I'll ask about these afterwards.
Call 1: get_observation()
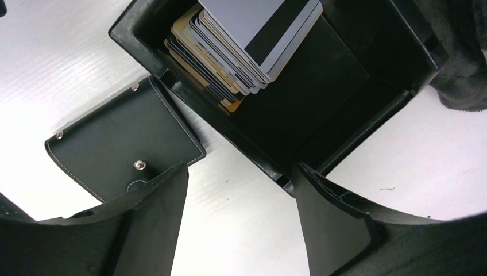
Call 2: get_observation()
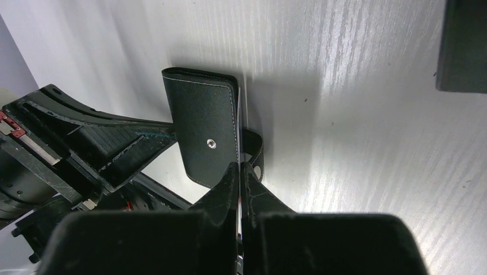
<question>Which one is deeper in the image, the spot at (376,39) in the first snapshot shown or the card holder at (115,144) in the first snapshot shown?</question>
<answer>the card holder at (115,144) in the first snapshot shown</answer>
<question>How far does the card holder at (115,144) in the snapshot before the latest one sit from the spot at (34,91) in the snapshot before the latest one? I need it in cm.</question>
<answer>7.4 cm</answer>
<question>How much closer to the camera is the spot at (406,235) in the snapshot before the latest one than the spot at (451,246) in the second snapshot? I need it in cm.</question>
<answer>8.4 cm</answer>
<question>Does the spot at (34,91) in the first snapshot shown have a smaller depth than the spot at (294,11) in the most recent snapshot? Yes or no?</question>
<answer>no</answer>
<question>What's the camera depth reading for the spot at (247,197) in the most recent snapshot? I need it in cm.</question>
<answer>9.0 cm</answer>
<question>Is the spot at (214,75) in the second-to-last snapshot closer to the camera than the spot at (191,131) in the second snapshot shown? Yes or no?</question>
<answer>yes</answer>
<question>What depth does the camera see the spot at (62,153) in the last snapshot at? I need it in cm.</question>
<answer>18.9 cm</answer>
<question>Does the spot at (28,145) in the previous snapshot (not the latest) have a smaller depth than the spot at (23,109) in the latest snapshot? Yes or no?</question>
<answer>no</answer>
